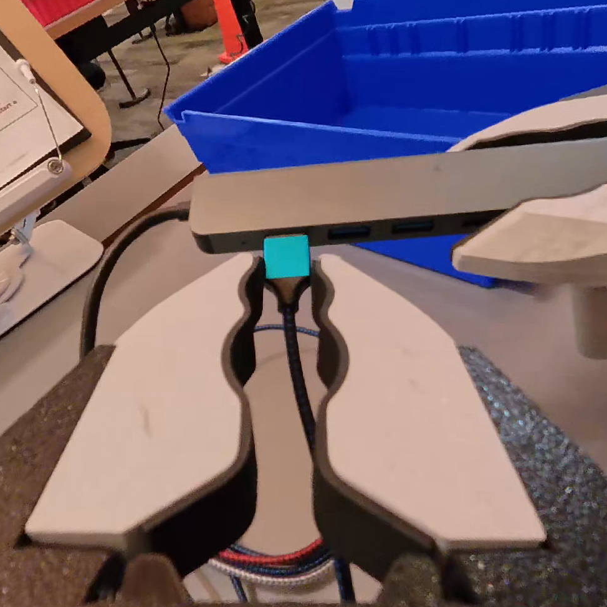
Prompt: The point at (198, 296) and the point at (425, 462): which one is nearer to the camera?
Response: the point at (425, 462)

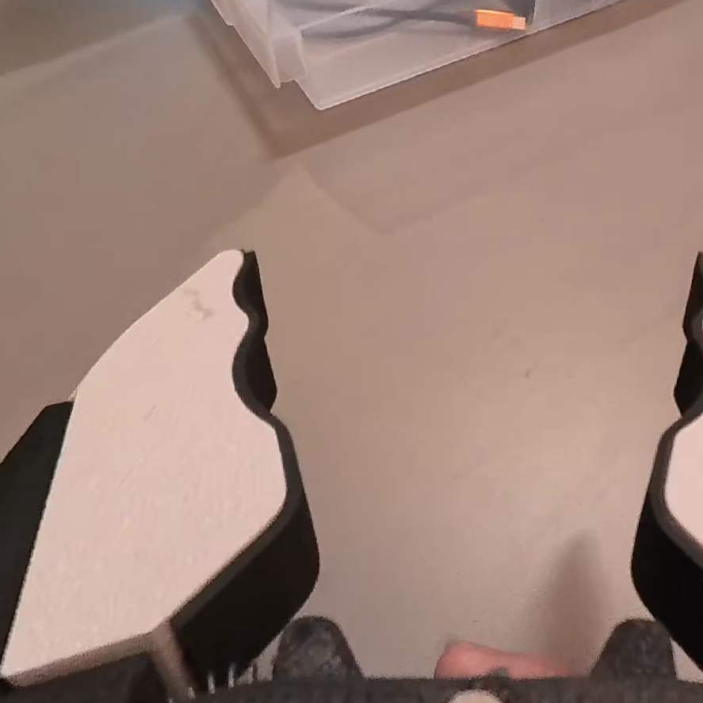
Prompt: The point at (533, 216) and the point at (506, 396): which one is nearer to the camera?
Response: the point at (506, 396)

